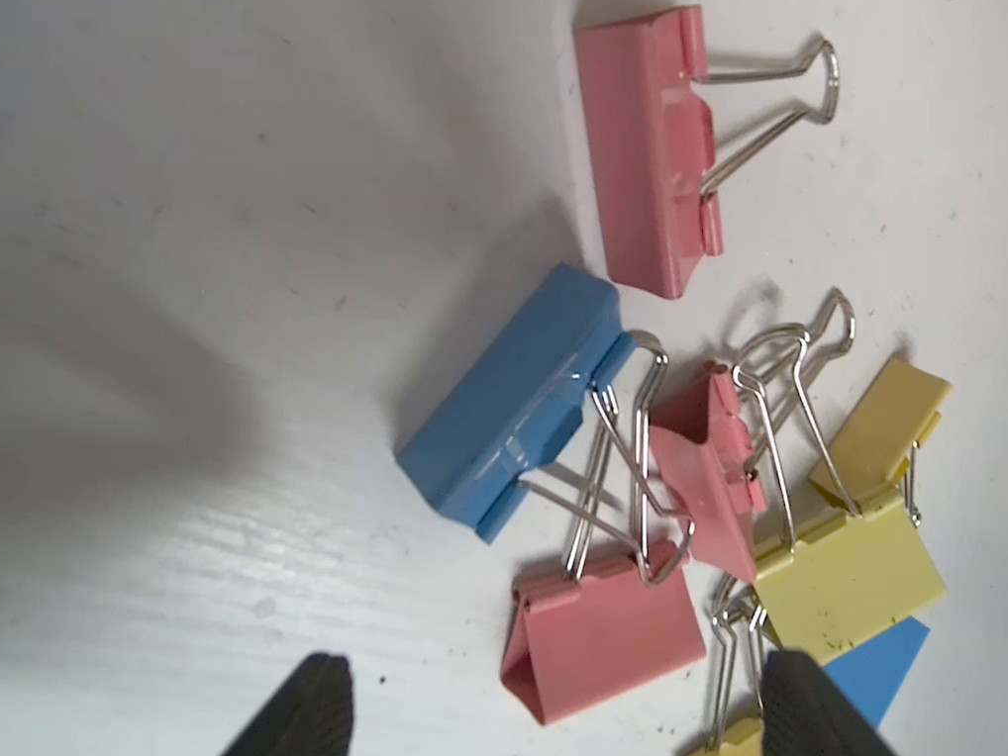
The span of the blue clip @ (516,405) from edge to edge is 25 millimeters.
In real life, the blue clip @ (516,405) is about 52 millimeters long.
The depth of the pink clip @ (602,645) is 160 millimeters.
